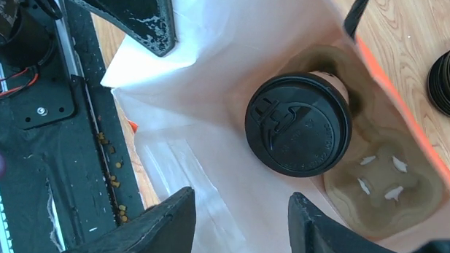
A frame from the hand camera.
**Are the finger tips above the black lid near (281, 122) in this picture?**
No

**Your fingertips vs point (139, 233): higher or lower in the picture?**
Higher

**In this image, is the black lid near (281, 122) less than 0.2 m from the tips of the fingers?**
Yes

